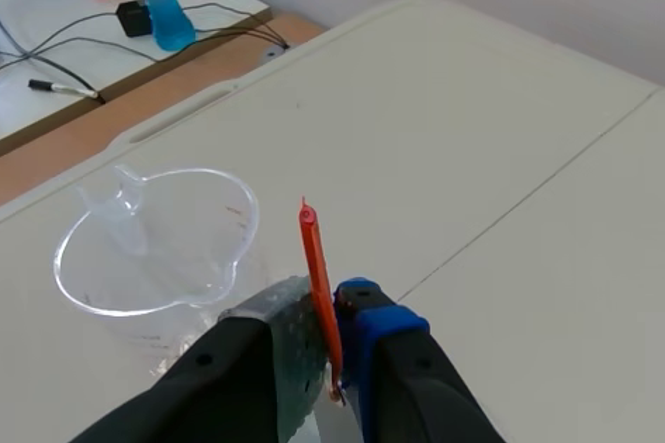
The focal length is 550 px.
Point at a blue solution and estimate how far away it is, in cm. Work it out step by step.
Location: (173, 30)
Edges: (153, 29), (184, 11)
Size in pixels = sqrt((184 - 153)^2 + (29 - 11)^2) = 36 px
Actual size ≈ 5.9 cm
Depth = focal length * actual size / size in pixels = 550 * 5.9 / 36 = 90.1 cm
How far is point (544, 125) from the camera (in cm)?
41.0
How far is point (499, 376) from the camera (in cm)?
29.1
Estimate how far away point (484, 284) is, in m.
0.328
